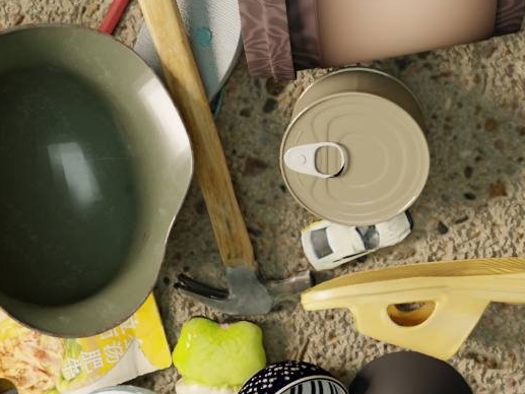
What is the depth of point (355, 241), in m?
0.861
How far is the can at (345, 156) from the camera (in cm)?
83.1
